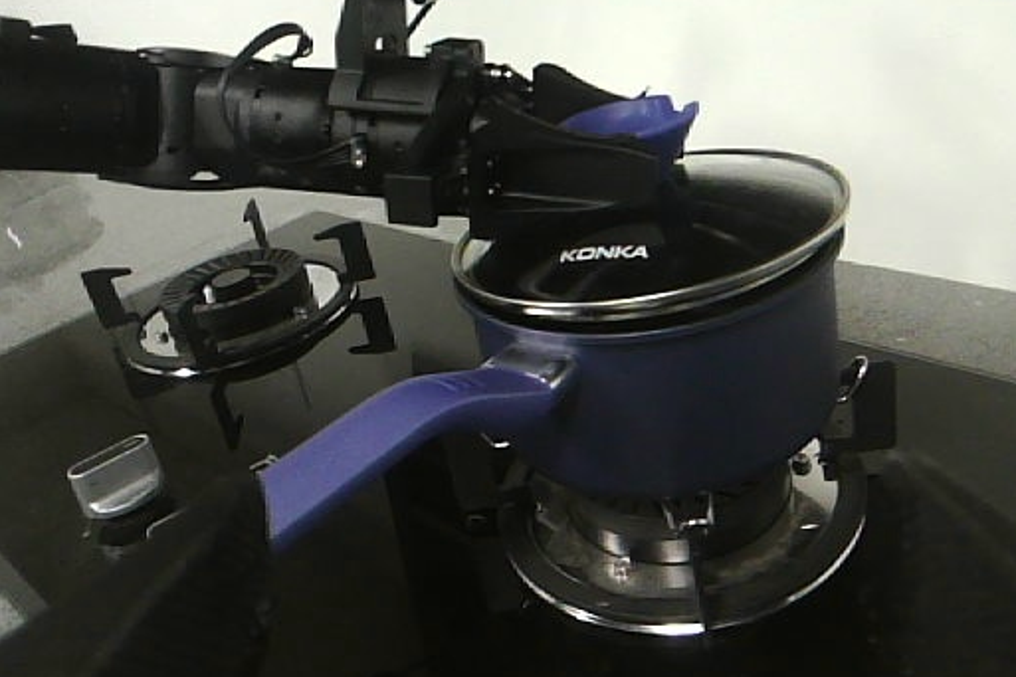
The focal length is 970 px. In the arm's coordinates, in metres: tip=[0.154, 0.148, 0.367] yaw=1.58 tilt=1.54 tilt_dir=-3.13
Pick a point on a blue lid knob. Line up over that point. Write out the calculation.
Blue lid knob: pixel (636, 123)
Going straight down, the gripper lands: below the picture
Offset right in the picture ~ 0.026 m
Offset up in the picture ~ 0.298 m
Picture right, in the arm's axes = (cos(yaw), sin(yaw)) = (cos(1.58), sin(1.58)) = (-0.009, 1.000)
Picture up, in the arm's axes = (-sin(yaw), cos(yaw)) = (-1.000, -0.009)
Move = offset right * picture right + offset up * picture up = 0.026 * (-0.009, 1.000) + 0.298 * (-1.000, -0.009) = (-0.298, 0.023) m
Target = tip + move = (0.154, 0.148) + (-0.298, 0.023) = (-0.144, 0.171) m
Length of the move = sqrt((-0.298)**2 + 0.023**2) = 0.299 m
Lined up before moving (within 0.02 m)? 0.299 >= 0.02, so no
